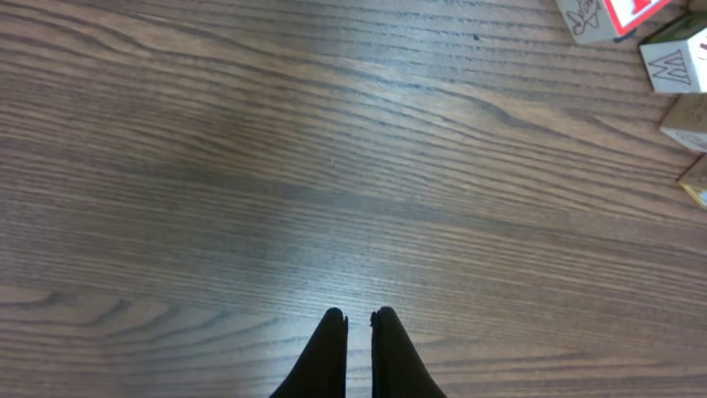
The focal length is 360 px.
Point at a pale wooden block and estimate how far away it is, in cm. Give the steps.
Position in the image: (674, 51)
Edge pixels: (673, 22), (673, 92)
Size in pixels = 92 - 22 = 70 px
True size ≈ 3.7 cm
Distance = focal length * true size / size in pixels = 360 * 3.7 / 70 = 19.0 cm
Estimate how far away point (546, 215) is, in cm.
22.7
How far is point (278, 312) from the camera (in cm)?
23.2
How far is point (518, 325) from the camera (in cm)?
25.1
